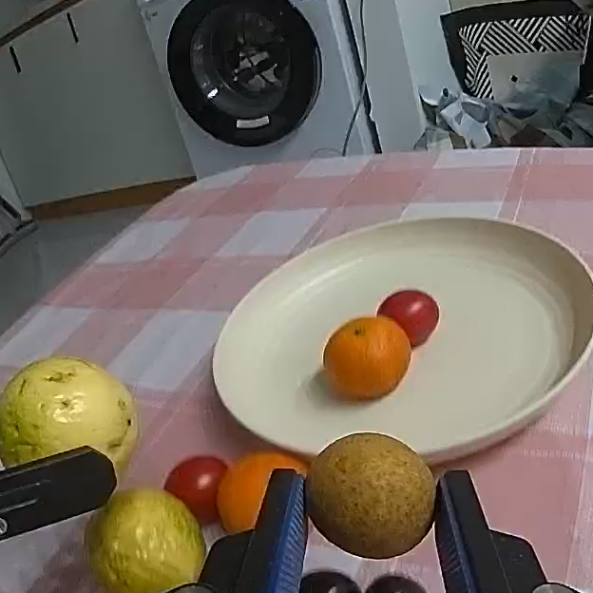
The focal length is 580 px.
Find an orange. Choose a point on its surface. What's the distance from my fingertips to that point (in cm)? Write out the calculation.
Where the fingertips would meet: at (371, 509), depth: about 12.9 cm
Orange: at (370, 349), depth: about 26.6 cm
Ahead = object depth - fingertip depth = 26.6 - 12.9 = 13.7 cm
Right of the fingertips: about 0.0 cm
Down from the fingertips: about -3.6 cm
Straight-line distance = sqrt(ahead^2 + right^2 + down^2) = sqrt(13.7^2 + 0.0^2 + (-3.6)^2) = 14.2 cm
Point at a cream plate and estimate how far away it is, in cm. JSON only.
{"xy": [518, 297], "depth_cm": 32.1}
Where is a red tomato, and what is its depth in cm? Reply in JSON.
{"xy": [412, 311], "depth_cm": 29.4}
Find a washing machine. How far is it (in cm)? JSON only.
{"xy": [243, 10], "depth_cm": 153.2}
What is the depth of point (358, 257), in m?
0.377
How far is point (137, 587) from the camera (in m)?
0.187
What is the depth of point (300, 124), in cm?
173.9
